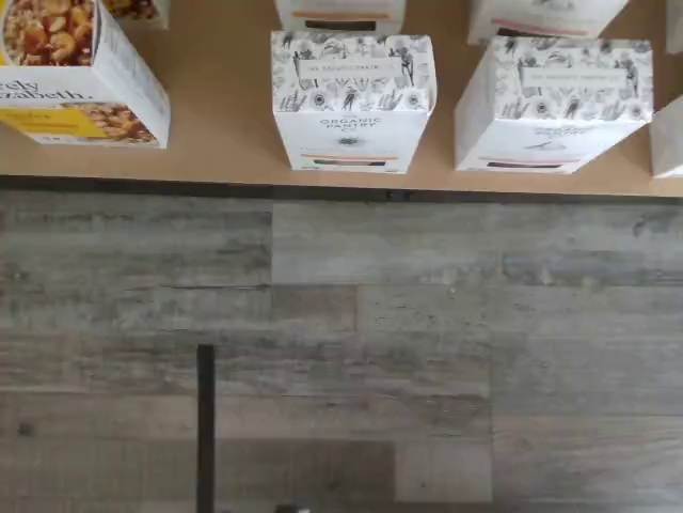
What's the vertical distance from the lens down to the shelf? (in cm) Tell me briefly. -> The camera is at 66cm.
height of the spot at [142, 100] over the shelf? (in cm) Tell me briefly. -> It's 9cm up.
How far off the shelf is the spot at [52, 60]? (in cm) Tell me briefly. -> It's 20cm up.
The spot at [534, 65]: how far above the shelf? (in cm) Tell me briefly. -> Its height is 18cm.
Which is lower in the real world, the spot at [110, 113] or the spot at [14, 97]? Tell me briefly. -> The spot at [110, 113] is lower.
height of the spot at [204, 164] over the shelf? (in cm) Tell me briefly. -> It's 0cm up.
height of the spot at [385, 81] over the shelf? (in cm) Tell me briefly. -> Its height is 19cm.
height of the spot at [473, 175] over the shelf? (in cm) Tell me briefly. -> It's 0cm up.
